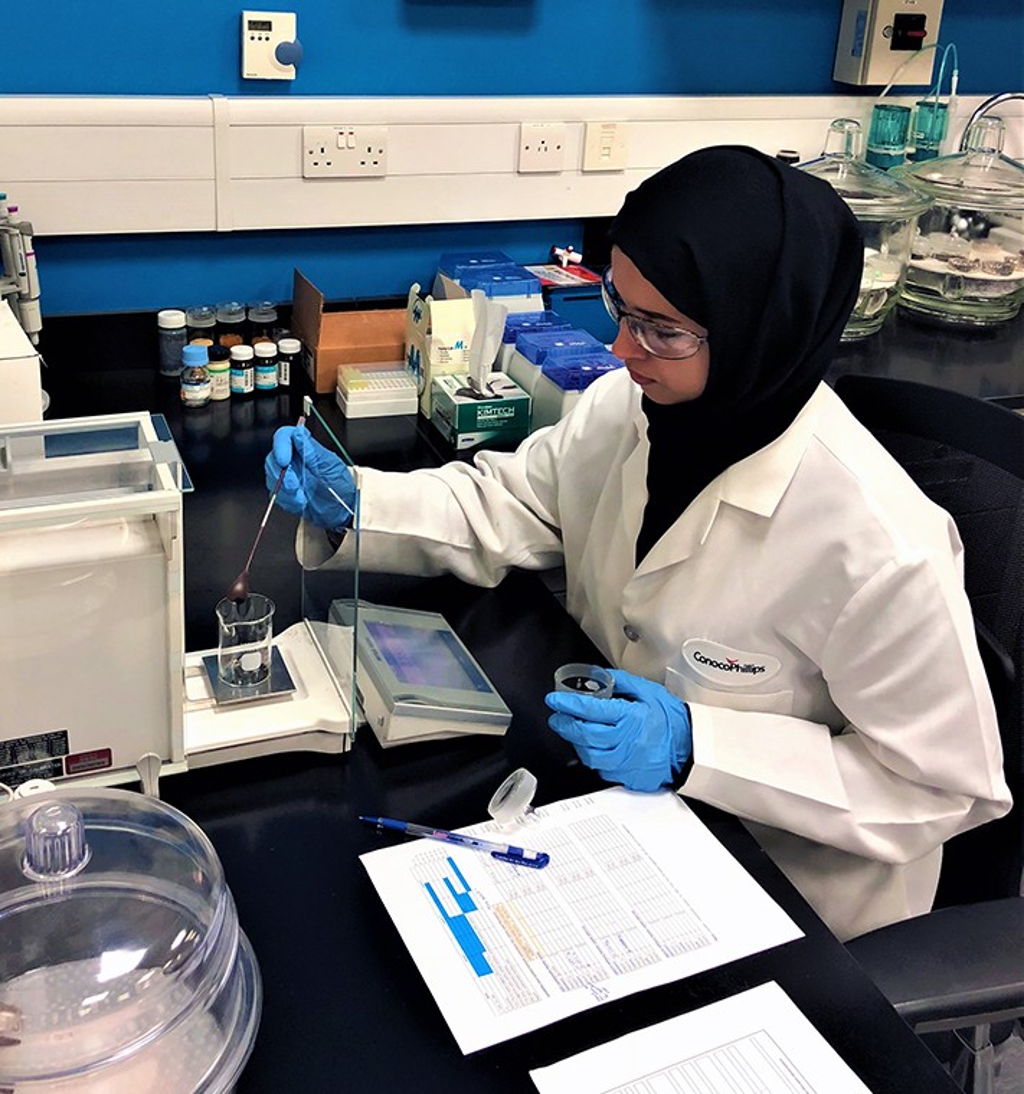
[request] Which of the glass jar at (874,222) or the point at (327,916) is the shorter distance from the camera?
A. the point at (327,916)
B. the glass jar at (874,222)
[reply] A
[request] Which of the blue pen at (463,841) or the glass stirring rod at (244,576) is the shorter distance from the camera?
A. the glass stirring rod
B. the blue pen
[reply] B
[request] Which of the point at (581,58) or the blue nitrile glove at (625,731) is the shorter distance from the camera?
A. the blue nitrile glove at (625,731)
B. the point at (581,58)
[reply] A
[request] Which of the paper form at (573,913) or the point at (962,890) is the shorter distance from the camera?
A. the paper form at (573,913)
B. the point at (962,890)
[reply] A
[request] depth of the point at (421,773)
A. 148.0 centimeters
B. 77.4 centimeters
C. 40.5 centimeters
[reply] A
